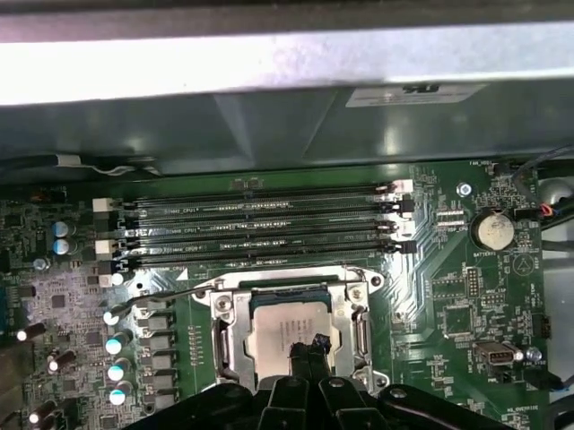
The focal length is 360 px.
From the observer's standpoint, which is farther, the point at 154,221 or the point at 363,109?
the point at 154,221

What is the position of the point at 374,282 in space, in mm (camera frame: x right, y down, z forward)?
(48, 34, 195)

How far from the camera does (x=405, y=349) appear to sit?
0.196 metres

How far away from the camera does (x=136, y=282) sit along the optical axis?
0.190 metres

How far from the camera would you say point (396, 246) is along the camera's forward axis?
18.0cm

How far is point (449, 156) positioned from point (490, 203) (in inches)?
1.47

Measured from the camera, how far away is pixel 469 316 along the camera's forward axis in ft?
0.648

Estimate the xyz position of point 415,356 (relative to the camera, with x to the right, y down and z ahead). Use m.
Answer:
(0.072, 0.076, 0.196)

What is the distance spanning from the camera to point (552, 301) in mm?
214

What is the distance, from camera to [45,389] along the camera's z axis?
18.8cm

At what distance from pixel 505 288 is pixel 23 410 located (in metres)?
0.270

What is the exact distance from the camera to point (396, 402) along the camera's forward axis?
0.099 m

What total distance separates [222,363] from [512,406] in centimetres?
16.5

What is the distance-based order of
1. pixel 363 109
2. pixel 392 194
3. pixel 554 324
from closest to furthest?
1. pixel 363 109
2. pixel 392 194
3. pixel 554 324

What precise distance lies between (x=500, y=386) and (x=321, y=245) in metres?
0.130

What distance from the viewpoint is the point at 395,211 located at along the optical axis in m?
0.183

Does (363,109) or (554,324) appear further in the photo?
(554,324)

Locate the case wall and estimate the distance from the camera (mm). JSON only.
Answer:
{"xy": [287, 67], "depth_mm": 42}
